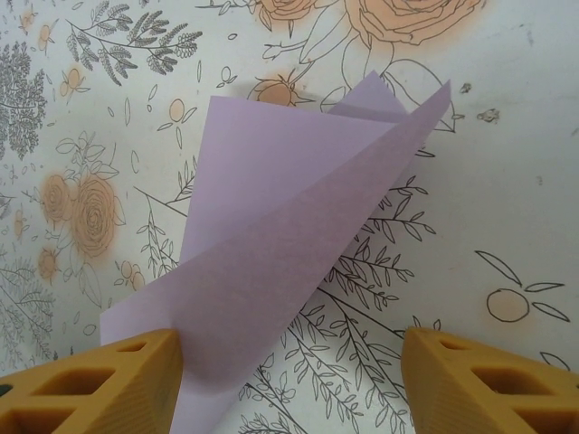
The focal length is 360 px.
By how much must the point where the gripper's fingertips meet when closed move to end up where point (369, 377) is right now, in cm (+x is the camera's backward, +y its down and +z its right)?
(-0.8, 1.2, 2.2)

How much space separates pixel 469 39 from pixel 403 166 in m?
0.037

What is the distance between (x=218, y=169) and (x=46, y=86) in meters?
0.159

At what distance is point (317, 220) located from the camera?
0.283 ft

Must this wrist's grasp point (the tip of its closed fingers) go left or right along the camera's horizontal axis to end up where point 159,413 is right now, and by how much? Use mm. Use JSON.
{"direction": "left", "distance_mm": 30}

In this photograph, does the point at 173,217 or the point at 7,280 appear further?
the point at 7,280

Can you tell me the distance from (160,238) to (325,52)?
0.099 meters

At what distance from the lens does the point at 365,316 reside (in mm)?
102

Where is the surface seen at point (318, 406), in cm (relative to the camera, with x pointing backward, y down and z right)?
(-11.0, 5.9, 0.9)

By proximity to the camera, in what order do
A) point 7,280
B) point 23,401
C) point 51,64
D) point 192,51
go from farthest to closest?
point 7,280, point 51,64, point 192,51, point 23,401

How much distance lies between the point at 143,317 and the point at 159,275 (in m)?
0.057

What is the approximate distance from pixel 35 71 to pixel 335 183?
0.229 metres

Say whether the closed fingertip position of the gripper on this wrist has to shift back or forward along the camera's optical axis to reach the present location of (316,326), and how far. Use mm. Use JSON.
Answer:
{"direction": "forward", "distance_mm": 17}

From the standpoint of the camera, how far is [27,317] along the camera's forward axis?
0.726ft

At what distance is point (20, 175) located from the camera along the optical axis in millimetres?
229

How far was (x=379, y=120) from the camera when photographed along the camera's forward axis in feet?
0.326

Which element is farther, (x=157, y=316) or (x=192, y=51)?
(x=192, y=51)

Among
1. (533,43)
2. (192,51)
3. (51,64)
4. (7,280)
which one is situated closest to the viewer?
(533,43)

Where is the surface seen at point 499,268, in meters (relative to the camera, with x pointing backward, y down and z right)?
(-0.084, 0.013, 0.050)

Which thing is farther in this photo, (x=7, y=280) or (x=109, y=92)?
(x=7, y=280)

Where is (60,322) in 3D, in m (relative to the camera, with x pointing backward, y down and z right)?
(-0.199, 0.060, -0.130)

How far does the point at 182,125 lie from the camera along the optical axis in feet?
0.475

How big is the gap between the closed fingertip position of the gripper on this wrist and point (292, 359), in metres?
0.025

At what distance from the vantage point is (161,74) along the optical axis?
152 mm

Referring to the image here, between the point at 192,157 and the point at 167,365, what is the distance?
0.082 metres

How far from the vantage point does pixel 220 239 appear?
0.411 feet

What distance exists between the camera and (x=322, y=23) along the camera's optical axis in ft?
0.362
